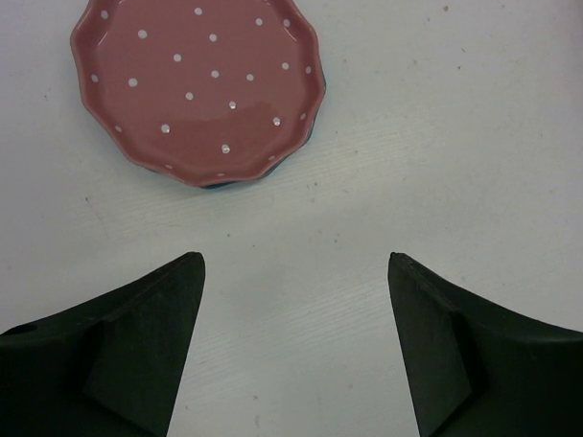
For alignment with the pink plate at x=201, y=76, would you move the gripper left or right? Left.
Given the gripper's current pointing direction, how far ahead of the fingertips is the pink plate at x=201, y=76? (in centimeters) 20.7 cm.
